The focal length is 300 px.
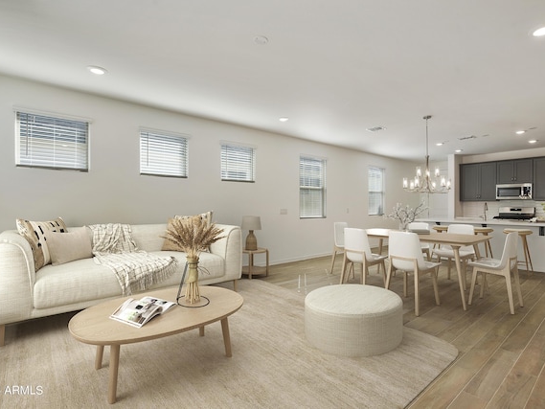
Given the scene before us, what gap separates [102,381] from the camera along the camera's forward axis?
1.99 metres

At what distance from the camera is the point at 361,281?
4444mm

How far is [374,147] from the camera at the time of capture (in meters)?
7.09

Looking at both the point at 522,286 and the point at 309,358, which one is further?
the point at 522,286

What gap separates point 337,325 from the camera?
226cm

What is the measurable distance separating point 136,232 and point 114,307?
1.89m

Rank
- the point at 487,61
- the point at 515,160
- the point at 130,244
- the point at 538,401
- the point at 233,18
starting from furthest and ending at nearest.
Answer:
1. the point at 515,160
2. the point at 130,244
3. the point at 487,61
4. the point at 233,18
5. the point at 538,401

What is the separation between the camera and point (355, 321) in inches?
87.1

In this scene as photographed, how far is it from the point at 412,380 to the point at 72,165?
13.8 feet

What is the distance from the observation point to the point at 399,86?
11.3 feet

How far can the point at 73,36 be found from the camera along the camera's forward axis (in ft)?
8.39

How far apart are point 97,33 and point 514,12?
3202 mm

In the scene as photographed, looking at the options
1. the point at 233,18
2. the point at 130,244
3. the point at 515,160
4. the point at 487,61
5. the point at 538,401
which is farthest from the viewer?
the point at 515,160

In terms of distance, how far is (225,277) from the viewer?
393cm

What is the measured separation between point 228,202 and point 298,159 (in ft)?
6.26

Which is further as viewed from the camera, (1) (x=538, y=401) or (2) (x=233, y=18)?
(2) (x=233, y=18)

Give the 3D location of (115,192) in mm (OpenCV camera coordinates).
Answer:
(-2098, -166, 4049)

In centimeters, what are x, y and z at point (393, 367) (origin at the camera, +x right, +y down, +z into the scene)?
(86, 116, 210)

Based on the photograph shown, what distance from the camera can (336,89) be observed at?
3.58 metres

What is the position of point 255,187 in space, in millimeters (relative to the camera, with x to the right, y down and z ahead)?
(-312, -316, 5495)

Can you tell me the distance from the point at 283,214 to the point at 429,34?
399 centimetres

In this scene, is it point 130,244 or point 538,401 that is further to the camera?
point 130,244

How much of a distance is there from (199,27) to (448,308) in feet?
12.2
